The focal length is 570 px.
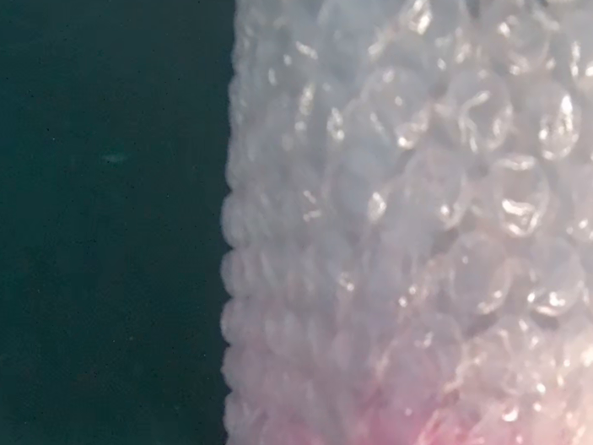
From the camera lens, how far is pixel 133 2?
15.7cm

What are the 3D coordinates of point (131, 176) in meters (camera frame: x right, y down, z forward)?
(-0.036, -0.009, 0.154)

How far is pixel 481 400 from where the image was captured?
8.2cm

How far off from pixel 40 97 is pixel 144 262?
40mm

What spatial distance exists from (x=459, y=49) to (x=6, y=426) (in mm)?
127

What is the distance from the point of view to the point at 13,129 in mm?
151

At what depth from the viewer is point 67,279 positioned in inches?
5.93

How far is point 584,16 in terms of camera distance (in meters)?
0.07

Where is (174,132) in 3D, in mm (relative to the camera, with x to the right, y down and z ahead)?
(-27, -20, 156)

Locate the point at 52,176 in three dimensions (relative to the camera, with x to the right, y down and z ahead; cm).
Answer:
(-5.1, -0.9, 15.2)

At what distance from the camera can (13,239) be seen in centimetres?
15.0

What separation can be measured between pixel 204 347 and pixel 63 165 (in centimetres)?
5.0

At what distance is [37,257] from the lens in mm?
150

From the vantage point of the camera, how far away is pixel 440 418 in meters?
0.08

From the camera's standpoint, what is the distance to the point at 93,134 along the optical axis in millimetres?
154
